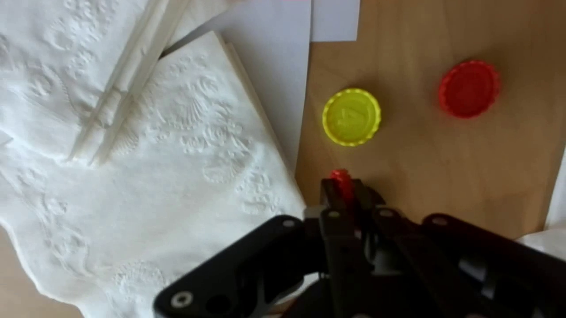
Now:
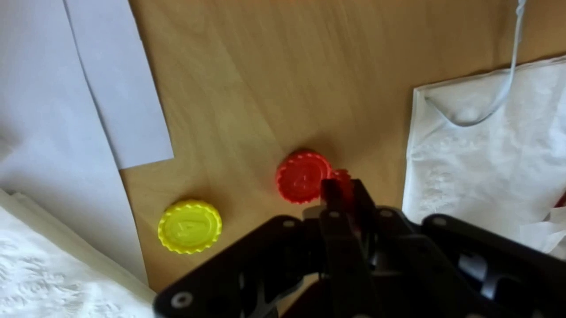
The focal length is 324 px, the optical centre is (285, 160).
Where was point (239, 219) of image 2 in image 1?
[394, 123]
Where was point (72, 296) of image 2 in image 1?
[241, 153]
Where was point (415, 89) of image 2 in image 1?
out of view
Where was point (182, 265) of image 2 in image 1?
[329, 164]
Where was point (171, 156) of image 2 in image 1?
[354, 39]
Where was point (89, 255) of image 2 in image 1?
[264, 118]
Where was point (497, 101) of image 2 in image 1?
out of view
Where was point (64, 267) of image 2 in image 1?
[246, 120]
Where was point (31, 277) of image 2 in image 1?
[218, 121]
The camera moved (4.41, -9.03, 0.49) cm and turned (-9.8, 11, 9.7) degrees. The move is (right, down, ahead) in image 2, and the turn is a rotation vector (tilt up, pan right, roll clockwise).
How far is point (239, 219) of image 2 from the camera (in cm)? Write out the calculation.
In image 1: (394, 123)
Lens distortion: small
With the camera's turn undone = (394, 123) rotated by (9.8, -11, -9.7) degrees = (319, 55)
Parallax in y = 55 - 219 = -164 px
Pixels from centre = 55 - 160 = -105 px
Depth = (focal length * move down - pixels from centre * move ahead) / parallax = (324 * (-9.03) - (-105) * 0.49) / (-164) = (-2925.72 - (-51.45)) / (-164) = -2874.27 / (-164) = 17.5 cm
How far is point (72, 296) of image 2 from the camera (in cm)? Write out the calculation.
In image 1: (241, 153)
Lens distortion: small
With the camera's turn undone = (241, 153) rotated by (9.8, -11, -9.7) degrees = (168, 109)
Parallax in y = 109 - 296 = -187 px
Pixels from centre = 109 - 160 = -51 px
Depth = (focal length * move down - pixels from centre * move ahead) / parallax = (324 * (-9.03) - (-51) * 0.49) / (-187) = (-2925.72 - (-24.99)) / (-187) = -2900.73 / (-187) = 15.5 cm
